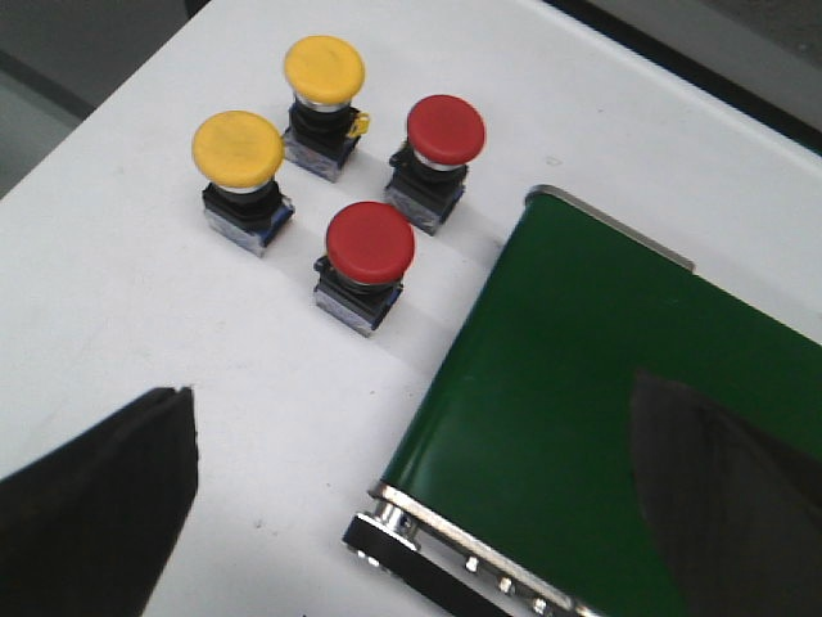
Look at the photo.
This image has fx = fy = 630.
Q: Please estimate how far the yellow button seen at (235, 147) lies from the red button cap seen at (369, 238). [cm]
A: approx. 6.9 centimeters
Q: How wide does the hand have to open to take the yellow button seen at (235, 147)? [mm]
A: approx. 37 millimeters
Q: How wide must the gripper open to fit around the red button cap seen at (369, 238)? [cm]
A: approx. 3.6 centimeters
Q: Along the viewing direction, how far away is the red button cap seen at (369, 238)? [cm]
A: approx. 26.2 centimeters
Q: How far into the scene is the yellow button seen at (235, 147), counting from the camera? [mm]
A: approx. 268 millimeters
